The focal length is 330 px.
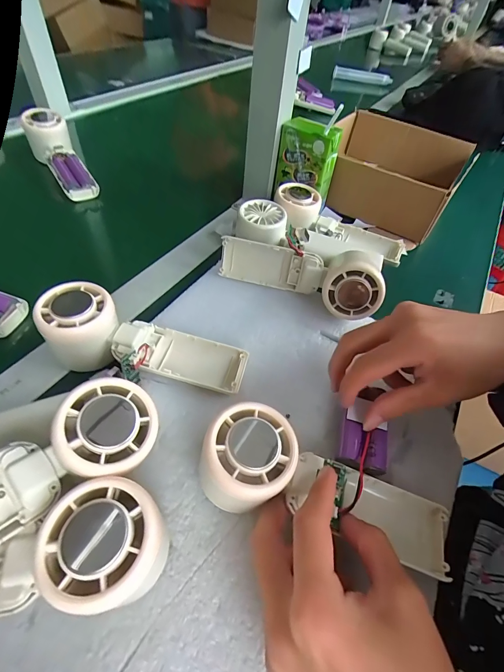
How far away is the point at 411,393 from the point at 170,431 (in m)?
0.175

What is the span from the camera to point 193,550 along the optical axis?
0.666ft

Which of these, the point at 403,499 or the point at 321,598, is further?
the point at 403,499

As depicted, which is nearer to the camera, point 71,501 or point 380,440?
point 71,501

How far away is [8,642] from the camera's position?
0.169m

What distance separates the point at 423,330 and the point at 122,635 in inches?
9.50

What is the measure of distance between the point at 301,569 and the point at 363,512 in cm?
9.4

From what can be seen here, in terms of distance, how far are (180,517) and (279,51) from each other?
430mm

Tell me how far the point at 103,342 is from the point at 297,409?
16.6 centimetres

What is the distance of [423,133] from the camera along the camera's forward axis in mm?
531

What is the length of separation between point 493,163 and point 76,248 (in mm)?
997

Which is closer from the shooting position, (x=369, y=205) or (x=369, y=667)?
(x=369, y=667)

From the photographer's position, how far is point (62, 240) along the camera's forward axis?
79.5 centimetres

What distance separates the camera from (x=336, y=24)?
1421 millimetres

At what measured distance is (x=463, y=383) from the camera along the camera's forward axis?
0.216 meters

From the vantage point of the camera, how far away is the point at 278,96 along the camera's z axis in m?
0.370

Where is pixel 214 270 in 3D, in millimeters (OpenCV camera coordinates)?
(-41, -72, 361)

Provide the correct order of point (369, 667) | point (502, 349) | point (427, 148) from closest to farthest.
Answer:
point (369, 667) → point (502, 349) → point (427, 148)

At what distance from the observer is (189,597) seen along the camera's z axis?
18.8cm

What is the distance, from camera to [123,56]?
46.79 inches

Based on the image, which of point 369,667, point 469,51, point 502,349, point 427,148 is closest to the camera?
point 369,667

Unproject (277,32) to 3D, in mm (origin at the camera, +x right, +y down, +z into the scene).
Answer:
(24, -294, 320)

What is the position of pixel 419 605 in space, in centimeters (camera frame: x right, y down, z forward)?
(7.7, 12.3, 15.1)
